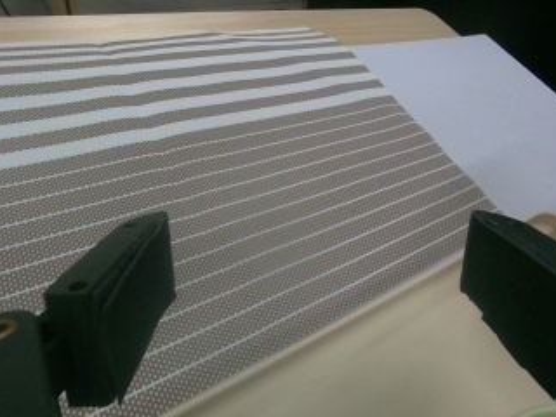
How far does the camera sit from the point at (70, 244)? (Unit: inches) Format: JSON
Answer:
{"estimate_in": 7.5}
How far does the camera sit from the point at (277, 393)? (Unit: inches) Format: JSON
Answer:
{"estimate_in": 6.8}
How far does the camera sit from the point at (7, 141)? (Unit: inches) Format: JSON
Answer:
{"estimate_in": 8.5}
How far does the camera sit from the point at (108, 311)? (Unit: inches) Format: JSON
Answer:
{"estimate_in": 2.6}
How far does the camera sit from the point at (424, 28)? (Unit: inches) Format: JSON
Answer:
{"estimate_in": 20.0}
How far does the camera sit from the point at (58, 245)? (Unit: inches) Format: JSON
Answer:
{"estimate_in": 7.5}
